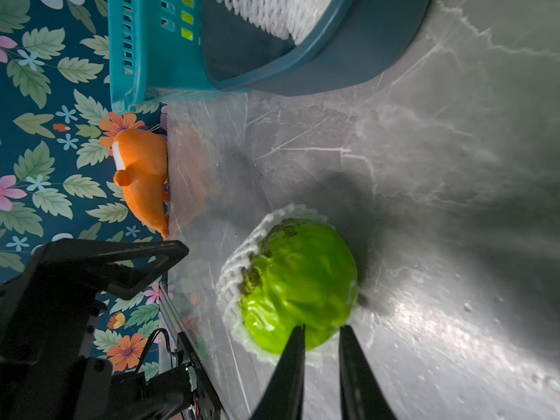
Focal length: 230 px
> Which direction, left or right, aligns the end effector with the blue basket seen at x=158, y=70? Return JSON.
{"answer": "left"}
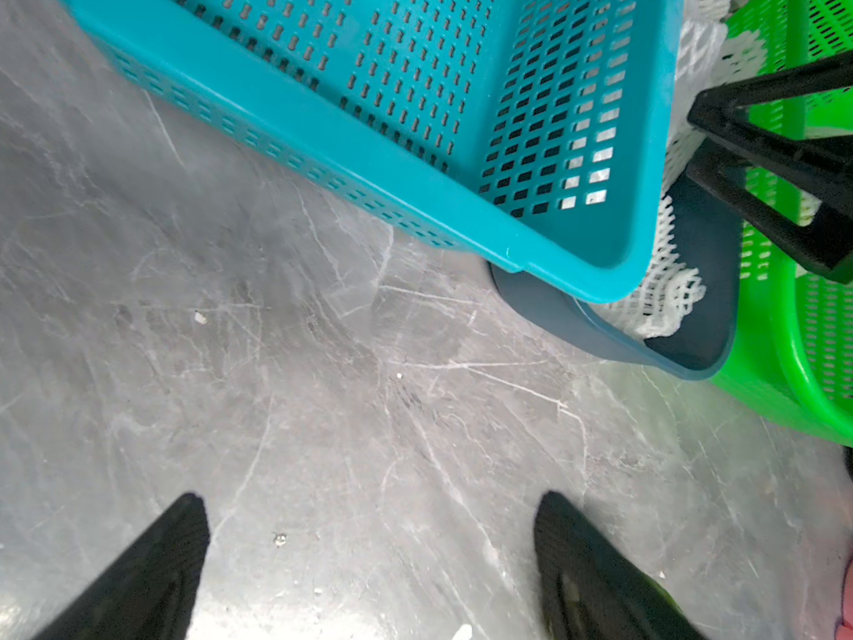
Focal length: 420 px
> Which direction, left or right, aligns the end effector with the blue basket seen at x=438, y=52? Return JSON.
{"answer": "right"}
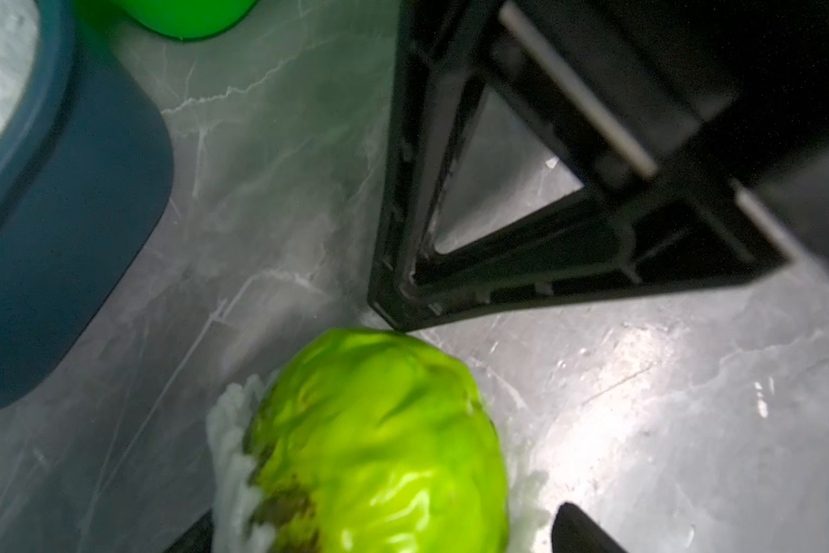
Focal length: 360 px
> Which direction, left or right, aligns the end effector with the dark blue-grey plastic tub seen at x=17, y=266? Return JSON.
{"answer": "left"}
